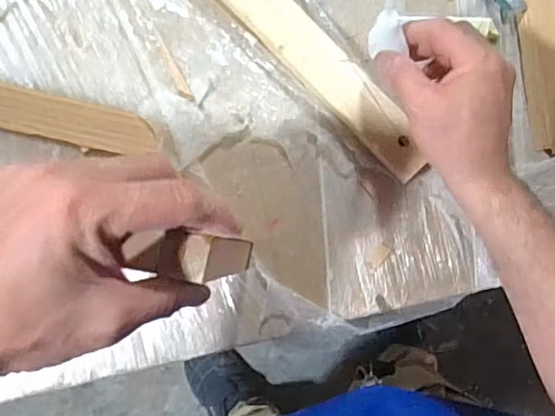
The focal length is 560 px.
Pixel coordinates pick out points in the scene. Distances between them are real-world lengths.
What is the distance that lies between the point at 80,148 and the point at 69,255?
0.841 ft

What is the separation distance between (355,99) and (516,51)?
166 mm

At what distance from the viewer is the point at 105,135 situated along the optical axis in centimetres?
50.2

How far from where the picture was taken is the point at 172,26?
0.506 meters

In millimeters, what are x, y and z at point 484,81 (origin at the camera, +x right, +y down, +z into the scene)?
(140, -86, 360)

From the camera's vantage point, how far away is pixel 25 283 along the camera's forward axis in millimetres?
263

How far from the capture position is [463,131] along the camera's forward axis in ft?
1.197

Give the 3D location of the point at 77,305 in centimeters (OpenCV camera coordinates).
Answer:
(-8.6, 4.2, 27.4)

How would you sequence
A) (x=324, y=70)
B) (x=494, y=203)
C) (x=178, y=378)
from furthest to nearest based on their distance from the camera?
(x=178, y=378) > (x=324, y=70) > (x=494, y=203)

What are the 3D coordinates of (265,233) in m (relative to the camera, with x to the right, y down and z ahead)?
(-0.008, 0.022, 0.493)

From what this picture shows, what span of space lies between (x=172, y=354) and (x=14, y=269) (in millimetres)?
246

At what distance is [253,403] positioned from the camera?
1.155 metres

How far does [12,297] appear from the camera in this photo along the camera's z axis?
263 mm

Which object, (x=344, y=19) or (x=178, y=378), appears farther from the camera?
(x=178, y=378)

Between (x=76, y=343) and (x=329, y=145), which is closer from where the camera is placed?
(x=76, y=343)

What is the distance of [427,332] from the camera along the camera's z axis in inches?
48.31

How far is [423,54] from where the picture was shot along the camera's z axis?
0.433 m

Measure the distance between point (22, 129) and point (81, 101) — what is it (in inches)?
2.05

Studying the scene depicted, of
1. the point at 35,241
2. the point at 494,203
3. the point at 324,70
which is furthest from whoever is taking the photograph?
the point at 324,70

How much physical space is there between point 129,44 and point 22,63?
8.7 centimetres

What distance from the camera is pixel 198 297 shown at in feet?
1.109

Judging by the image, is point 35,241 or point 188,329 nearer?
point 35,241

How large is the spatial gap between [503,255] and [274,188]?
20.8 cm
